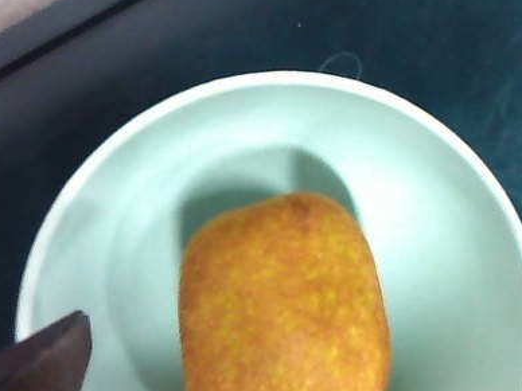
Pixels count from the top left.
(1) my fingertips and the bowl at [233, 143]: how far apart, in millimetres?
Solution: 83mm
